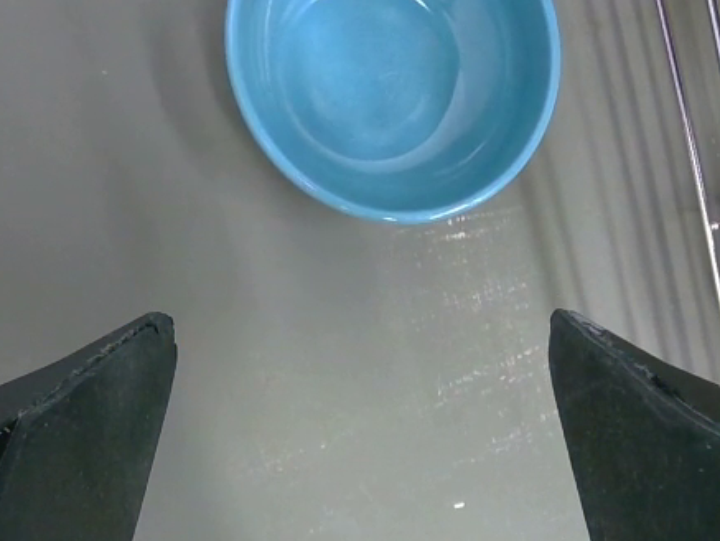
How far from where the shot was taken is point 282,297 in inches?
9.65

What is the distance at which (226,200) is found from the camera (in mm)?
237

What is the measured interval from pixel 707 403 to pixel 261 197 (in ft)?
0.584

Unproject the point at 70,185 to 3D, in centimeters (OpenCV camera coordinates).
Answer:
(-10.2, -3.0, 22.3)

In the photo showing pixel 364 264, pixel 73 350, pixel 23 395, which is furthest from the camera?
pixel 364 264

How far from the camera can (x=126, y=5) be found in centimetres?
22.3

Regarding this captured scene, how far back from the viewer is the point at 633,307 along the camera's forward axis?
0.941 feet

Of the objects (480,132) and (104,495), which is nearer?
(104,495)

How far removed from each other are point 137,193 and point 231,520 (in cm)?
12.7

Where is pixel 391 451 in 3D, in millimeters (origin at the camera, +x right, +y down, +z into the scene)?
(12, 72, 261)

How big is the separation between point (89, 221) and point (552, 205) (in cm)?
18.4

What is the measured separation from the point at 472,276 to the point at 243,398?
0.103m

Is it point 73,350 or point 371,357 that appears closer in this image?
point 73,350

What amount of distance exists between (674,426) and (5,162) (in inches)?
8.52

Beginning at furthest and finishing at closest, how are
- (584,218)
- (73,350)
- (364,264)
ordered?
1. (584,218)
2. (364,264)
3. (73,350)

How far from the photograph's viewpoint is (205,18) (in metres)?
0.230

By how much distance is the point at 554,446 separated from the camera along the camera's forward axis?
0.281m

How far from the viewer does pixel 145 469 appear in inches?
5.18

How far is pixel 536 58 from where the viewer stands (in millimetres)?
226

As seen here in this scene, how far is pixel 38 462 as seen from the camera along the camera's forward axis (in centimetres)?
8.9

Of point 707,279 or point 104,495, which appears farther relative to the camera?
point 707,279

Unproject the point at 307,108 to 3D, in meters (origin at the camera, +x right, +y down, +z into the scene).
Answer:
(-0.020, -0.061, 0.238)
